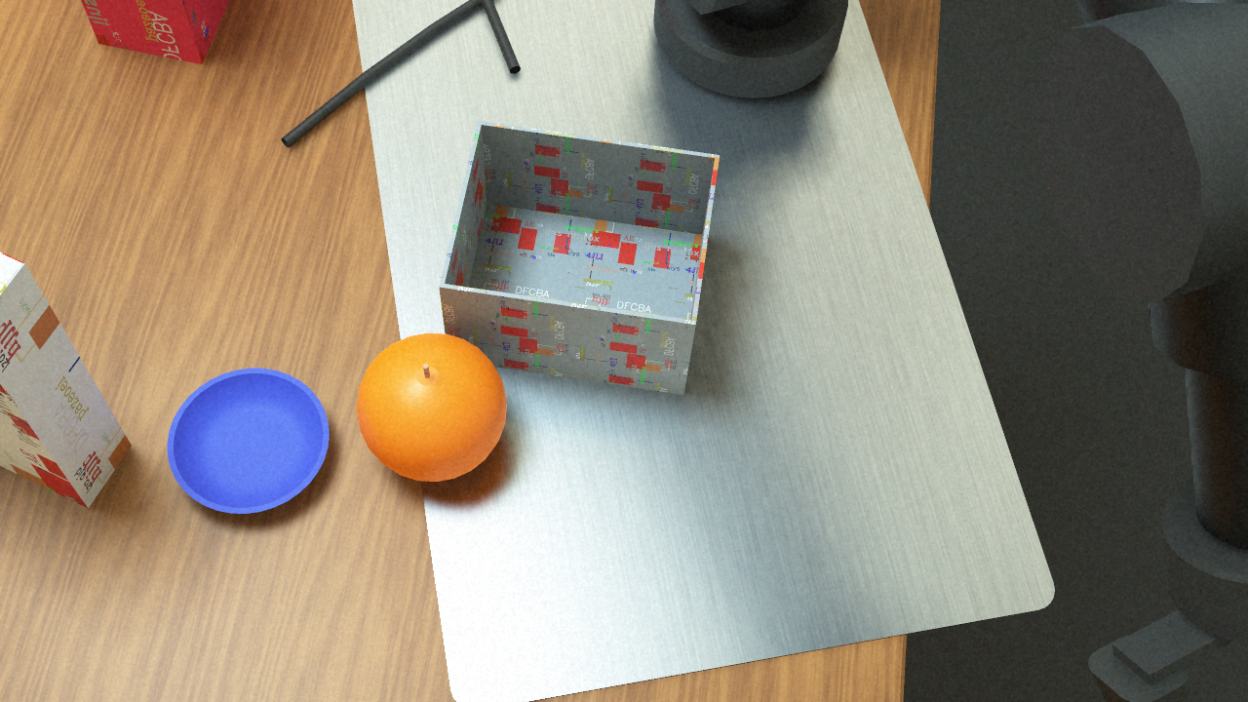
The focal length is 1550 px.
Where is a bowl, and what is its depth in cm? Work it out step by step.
Pixel: (248, 441)
Edges: (168, 441), (328, 441)
Size in pixels = 328 - 168 = 160 px
Actual size ≈ 7.7 cm
Depth = focal length · actual size / size in pixels = 1550 · 7.7 / 160 = 74.6 cm
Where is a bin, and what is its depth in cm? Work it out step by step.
Pixel: (579, 252)
Edges: (557, 375), (591, 137)
Size in pixels = √((591 - 557)² + (375 - 137)²) = 240 px
Actual size ≈ 12.2 cm
Depth = focal length · actual size / size in pixels = 1550 · 12.2 / 240 = 78.8 cm
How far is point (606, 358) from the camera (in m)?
0.771
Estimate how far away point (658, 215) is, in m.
0.826
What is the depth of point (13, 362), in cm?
63.5
